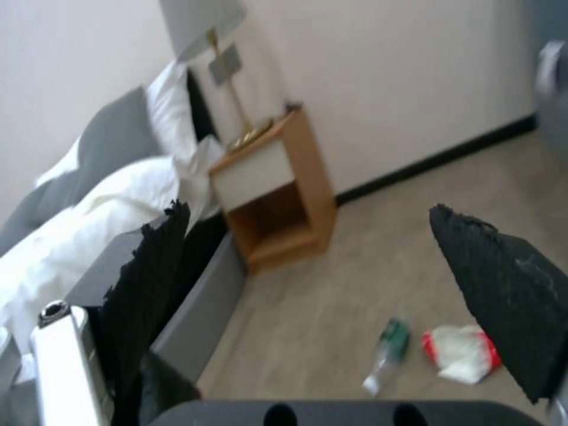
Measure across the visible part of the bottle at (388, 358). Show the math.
Physical span ≈ 5.7 cm
Edge pixels: (376, 353), (399, 363)
Apparent span = sqrt((399 - 376)^2 + (363 - 353)^2) = 25 px
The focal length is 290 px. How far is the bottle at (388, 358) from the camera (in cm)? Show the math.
Depth = focal length * physical span / apparent span = 290 * 5.7 / 25 = 66.1 cm
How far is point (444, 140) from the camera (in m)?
1.213
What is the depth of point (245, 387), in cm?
88.7
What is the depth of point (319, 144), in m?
1.409
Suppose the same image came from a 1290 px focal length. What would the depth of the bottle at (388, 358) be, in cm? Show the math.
Depth = focal length * physical span / apparent span = 1290 * 5.7 / 25 = 294.1 cm
